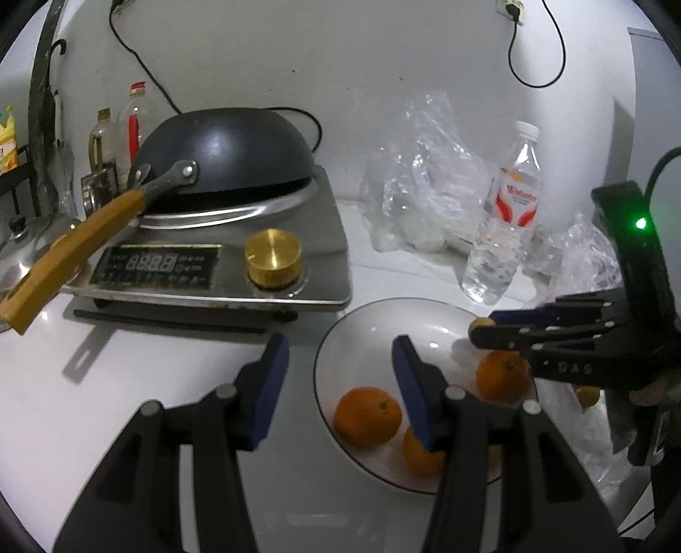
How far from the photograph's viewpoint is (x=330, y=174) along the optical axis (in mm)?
560

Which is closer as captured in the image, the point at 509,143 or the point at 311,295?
the point at 311,295

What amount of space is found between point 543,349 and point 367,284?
22.2cm

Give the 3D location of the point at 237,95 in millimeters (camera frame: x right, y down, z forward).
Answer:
(-218, -383, 439)

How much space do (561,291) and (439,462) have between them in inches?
11.62

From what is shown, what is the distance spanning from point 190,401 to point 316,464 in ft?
0.335

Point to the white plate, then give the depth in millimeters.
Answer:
(375, 316), 229 millimeters

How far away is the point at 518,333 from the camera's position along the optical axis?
147 millimetres

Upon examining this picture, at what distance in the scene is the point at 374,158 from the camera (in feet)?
1.625

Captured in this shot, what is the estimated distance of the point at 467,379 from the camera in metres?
0.199

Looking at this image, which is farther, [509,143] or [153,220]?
[509,143]

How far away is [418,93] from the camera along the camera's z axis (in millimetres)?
464

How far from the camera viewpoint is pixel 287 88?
446mm

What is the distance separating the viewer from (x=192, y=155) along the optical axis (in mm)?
242

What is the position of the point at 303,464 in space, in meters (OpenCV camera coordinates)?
(-0.023, 0.119, 0.138)

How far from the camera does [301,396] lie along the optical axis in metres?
0.184

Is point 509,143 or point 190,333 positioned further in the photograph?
point 509,143

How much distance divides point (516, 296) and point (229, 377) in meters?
0.377
